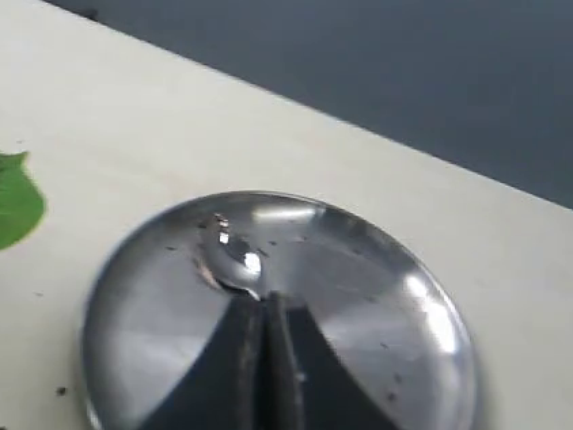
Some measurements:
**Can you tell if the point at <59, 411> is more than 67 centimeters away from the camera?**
no

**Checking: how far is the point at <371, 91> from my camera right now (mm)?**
That's 952 millimeters.

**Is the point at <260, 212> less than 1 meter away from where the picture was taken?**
yes

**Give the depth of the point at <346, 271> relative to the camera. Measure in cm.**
51.6 centimeters from the camera.

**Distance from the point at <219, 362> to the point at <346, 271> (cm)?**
Around 42.8 centimeters, point to point.

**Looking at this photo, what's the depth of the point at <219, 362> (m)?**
The point at <219, 362> sits about 0.093 meters away.

